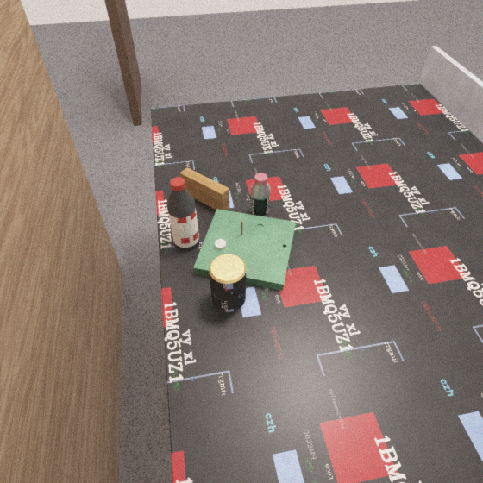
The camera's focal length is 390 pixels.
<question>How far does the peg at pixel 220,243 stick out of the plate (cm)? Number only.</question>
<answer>1.0</answer>
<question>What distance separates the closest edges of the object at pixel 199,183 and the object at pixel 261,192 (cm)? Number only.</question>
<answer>5.7</answer>
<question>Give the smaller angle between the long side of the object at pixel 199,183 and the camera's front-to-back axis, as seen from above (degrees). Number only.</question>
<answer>53</answer>
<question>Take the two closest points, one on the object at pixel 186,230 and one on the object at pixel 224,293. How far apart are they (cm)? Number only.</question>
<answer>12.8</answer>
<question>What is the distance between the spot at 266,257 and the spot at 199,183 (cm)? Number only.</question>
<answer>27.4</answer>
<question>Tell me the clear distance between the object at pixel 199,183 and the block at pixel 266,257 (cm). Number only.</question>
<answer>0.9</answer>
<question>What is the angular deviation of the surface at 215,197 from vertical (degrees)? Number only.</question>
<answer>1</answer>
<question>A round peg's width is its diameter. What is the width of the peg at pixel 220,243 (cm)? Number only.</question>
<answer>2.7</answer>
